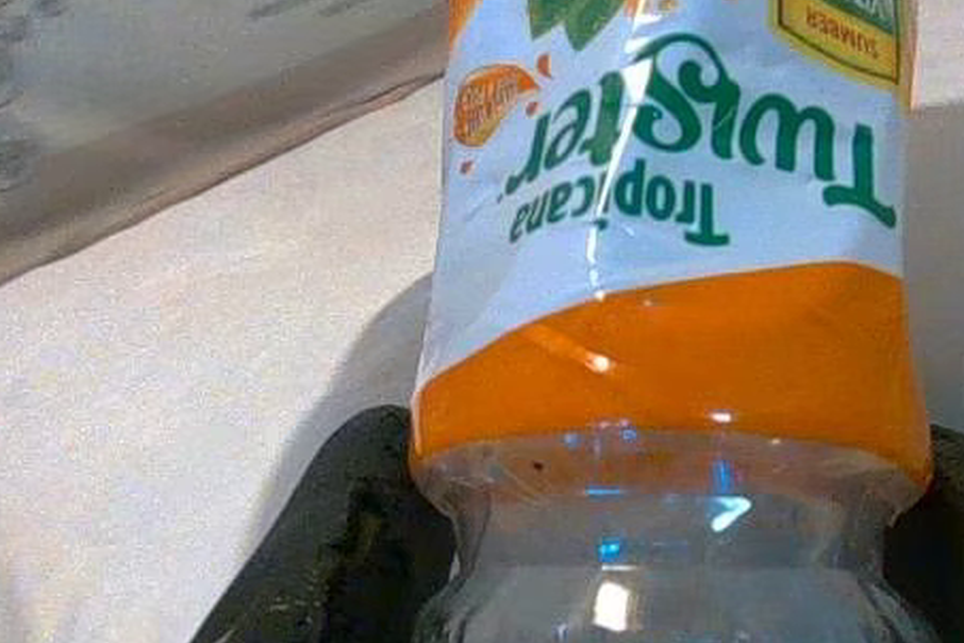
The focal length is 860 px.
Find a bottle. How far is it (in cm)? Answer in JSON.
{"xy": [682, 561], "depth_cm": 6.5}
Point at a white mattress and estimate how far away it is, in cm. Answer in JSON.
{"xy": [120, 414], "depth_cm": 55.4}
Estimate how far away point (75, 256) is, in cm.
82.2
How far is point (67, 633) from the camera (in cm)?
42.5
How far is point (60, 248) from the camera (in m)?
0.840
